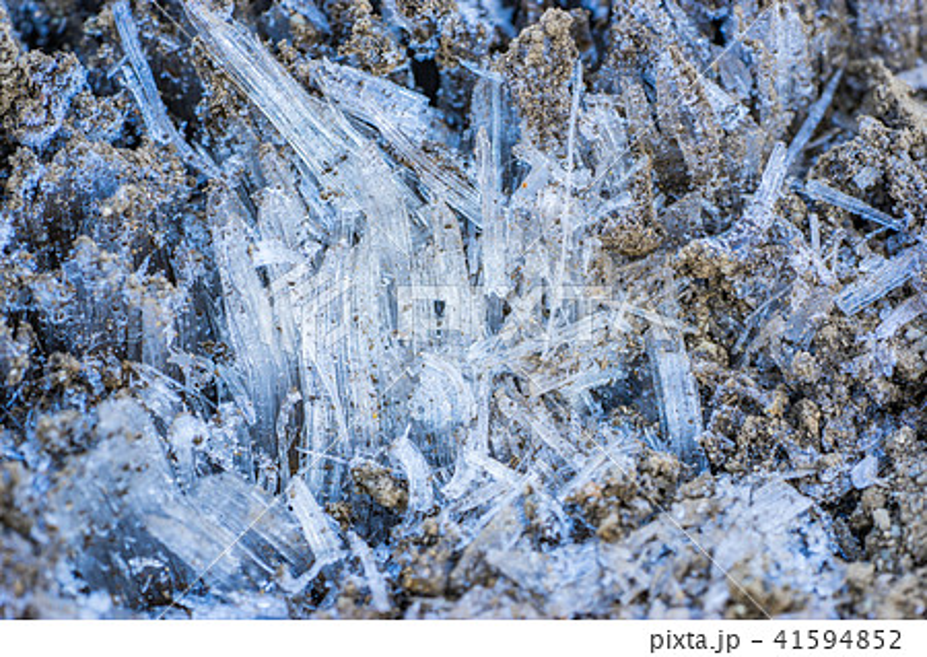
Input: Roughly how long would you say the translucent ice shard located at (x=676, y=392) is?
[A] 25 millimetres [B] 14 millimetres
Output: [A] 25 millimetres
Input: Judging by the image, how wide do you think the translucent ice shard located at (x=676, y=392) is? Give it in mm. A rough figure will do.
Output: 7 millimetres
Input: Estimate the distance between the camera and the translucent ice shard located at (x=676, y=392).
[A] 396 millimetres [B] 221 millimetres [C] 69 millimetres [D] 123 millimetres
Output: [B] 221 millimetres
